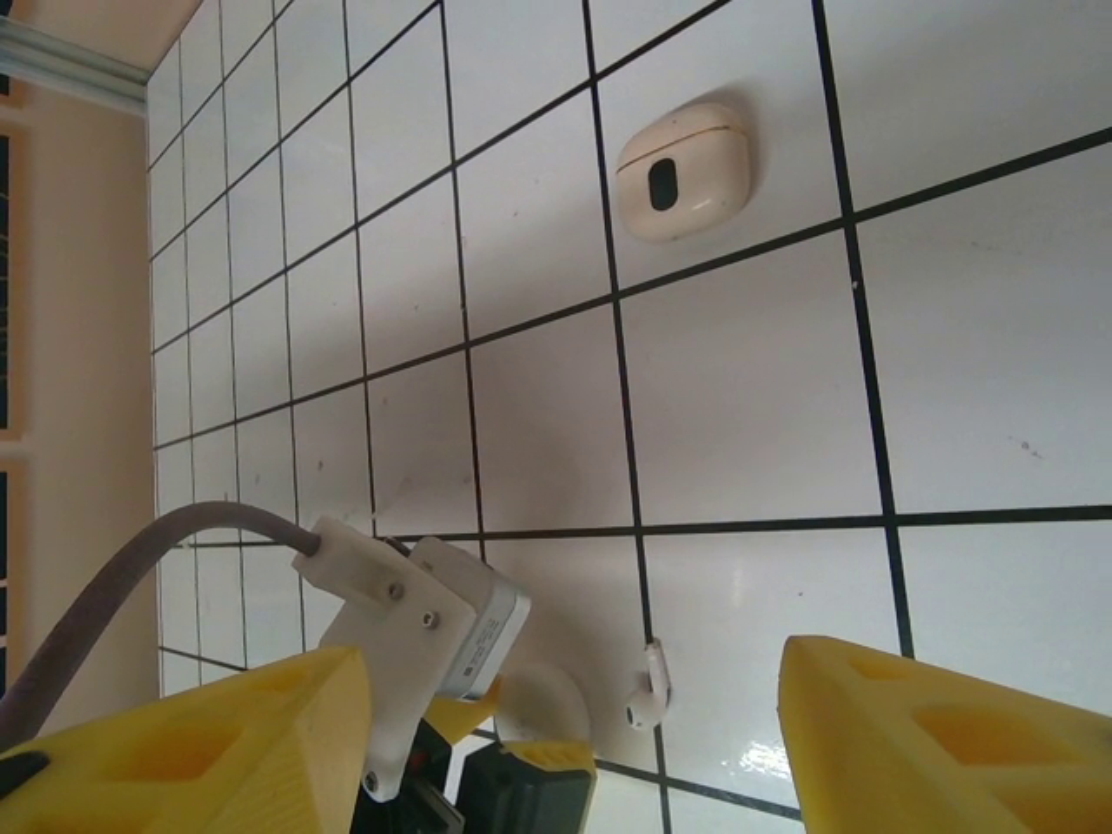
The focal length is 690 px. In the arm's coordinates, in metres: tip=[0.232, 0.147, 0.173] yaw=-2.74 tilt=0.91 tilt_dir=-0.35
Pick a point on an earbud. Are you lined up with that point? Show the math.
Earbud: pixel (647, 708)
Spot straight below the gripper: (930, 568)
Offset right in the picture ~ -0.104 m
Offset up in the picture ~ -0.059 m
Picture right, in the arm's axes = (cos(yaw), sin(yaw)) = (cos(-2.74), sin(-2.74)) = (-0.920, -0.391)
Picture up, in the arm's axes = (-sin(yaw), cos(yaw)) = (0.391, -0.920)
Move = offset right * picture right + offset up * picture up = -0.104 * (-0.920, -0.391) + (-0.059) * (0.391, -0.920) = (0.073, 0.095) m
Target = tip + move = (0.232, 0.147) + (0.073, 0.095) = (0.305, 0.242) m
Length of the move = sqrt(0.073**2 + 0.095**2) = 0.120 m
Lined up (within 0.02 m)? 0.120 >= 0.02, so no
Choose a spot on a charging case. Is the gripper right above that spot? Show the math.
Charging case: pixel (685, 165)
Spot straight below the gripper: (930, 568)
Offset right in the picture ~ -0.062 m
Offset up in the picture ~ 0.141 m
Picture right, in the arm's axes = (cos(yaw), sin(yaw)) = (cos(-2.74), sin(-2.74)) = (-0.920, -0.391)
Picture up, in the arm's axes = (-sin(yaw), cos(yaw)) = (0.391, -0.920)
Move = offset right * picture right + offset up * picture up = -0.062 * (-0.920, -0.391) + 0.141 * (0.391, -0.920) = (0.112, -0.105) m
Target = tip + move = (0.232, 0.147) + (0.112, -0.105) = (0.344, 0.042) m
Length of the move = sqrt(0.112**2 + (-0.105)**2) = 0.154 m
Lined up (within 0.02 m)? 0.154 >= 0.02, so no
